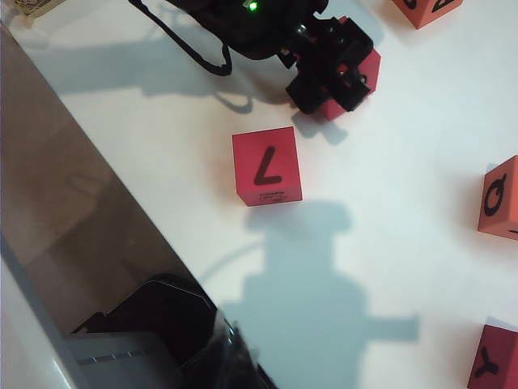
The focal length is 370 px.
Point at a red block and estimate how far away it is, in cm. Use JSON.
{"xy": [265, 154], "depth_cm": 29.2}
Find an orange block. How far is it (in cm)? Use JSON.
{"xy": [498, 210], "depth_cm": 27.6}
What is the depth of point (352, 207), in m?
0.324
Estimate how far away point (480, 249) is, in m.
0.303
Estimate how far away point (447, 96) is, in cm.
33.8
